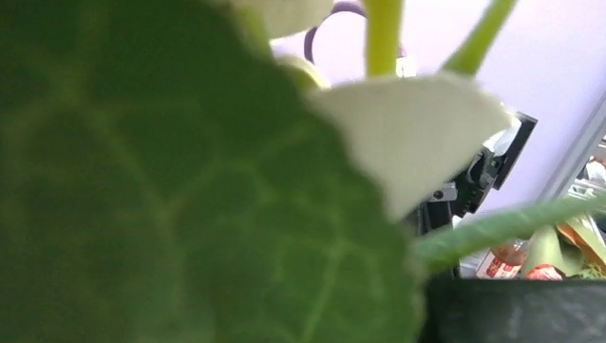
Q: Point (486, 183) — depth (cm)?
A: 38.8 cm
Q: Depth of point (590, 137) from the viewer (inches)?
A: 29.1 in
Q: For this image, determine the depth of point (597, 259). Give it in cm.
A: 90.4 cm
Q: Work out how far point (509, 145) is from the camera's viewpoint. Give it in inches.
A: 22.3 in
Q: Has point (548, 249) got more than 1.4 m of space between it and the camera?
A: No
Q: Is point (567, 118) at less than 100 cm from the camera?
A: Yes
